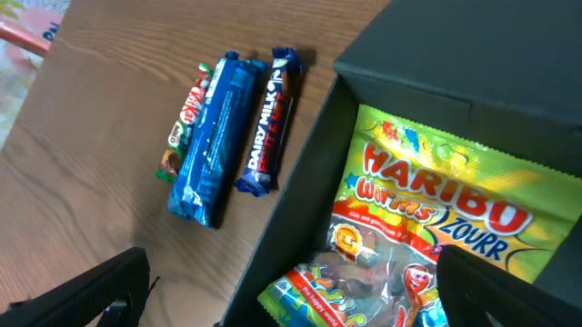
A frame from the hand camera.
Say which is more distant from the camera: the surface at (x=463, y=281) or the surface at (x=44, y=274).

the surface at (x=44, y=274)

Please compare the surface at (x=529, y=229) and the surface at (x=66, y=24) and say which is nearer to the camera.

the surface at (x=529, y=229)

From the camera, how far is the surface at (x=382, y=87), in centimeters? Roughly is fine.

18 cm

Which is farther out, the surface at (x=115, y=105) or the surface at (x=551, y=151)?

the surface at (x=115, y=105)

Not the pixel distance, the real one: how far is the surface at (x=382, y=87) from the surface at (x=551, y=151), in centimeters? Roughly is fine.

9 cm

